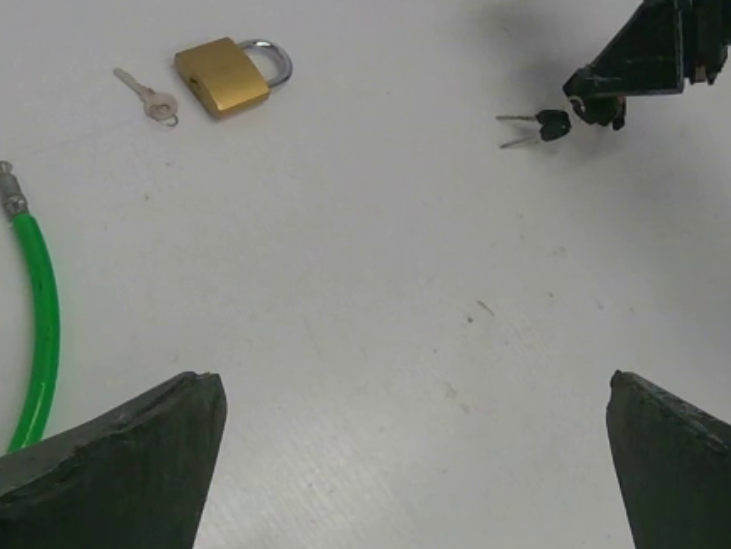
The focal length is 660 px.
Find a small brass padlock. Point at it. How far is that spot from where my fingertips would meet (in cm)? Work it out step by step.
Where the fingertips would meet: pixel (411, 386), depth ≈ 14.9 cm
Small brass padlock: pixel (216, 70), depth ≈ 41.2 cm
Ahead = object depth - fingertip depth = 41.2 - 14.9 = 26.3 cm
Right of the fingertips ≈ -12.1 cm
Down from the fingertips ≈ -16.5 cm
Straight-line distance = √(ahead² + right² + down²) = √(26.3² + (-12.1)² + (-16.5)²) = 33.3 cm
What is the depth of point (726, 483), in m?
0.09
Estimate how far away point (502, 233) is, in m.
0.47
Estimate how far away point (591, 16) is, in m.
0.62
